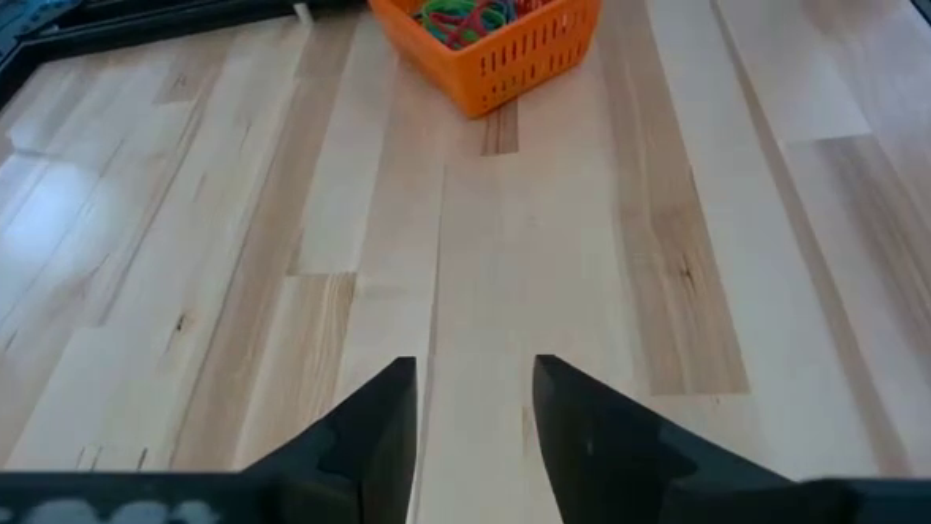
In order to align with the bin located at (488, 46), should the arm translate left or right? Confirmed: right.
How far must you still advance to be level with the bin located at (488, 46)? Around 21.1 centimeters to go.
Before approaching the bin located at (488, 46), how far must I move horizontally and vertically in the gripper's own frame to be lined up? The gripper should go 2.0 centimeters right and 8.5 centimeters up.
